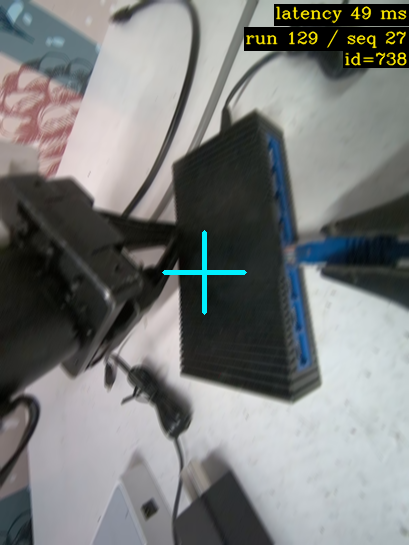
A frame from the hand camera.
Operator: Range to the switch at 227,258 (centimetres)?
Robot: 12 cm
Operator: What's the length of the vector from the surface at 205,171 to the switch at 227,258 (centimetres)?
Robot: 6 cm
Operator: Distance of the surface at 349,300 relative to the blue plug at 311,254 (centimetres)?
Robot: 3 cm
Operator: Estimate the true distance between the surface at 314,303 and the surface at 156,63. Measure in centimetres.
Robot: 29 cm
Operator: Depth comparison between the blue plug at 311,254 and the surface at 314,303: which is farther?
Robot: the surface at 314,303
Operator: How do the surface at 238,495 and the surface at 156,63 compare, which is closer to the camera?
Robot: the surface at 238,495
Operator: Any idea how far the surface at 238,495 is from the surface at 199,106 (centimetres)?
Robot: 27 cm
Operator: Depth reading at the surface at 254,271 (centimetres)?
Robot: 11 cm
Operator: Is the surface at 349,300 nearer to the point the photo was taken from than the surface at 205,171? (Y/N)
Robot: Y
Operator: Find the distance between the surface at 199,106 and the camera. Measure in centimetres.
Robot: 18 cm
